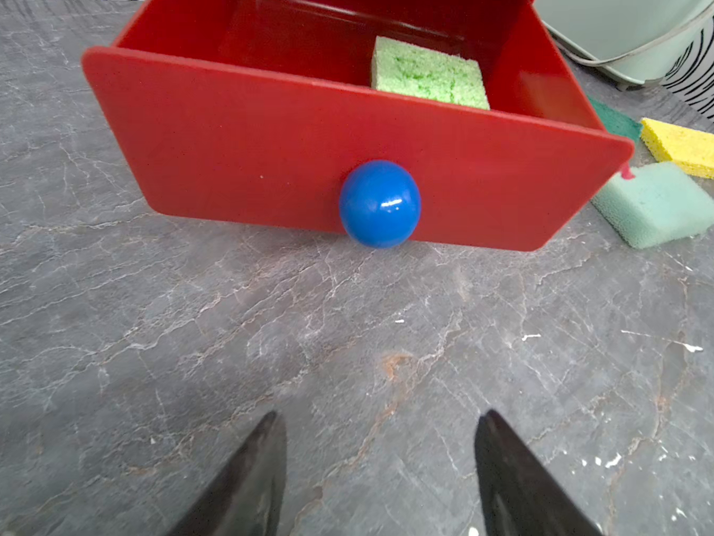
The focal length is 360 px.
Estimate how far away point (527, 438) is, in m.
0.20
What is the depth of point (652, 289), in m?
0.29
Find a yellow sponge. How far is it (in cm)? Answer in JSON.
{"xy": [701, 153], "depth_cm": 43.0}
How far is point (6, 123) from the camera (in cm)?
24.8
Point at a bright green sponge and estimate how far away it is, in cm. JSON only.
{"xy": [419, 72], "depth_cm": 20.8}
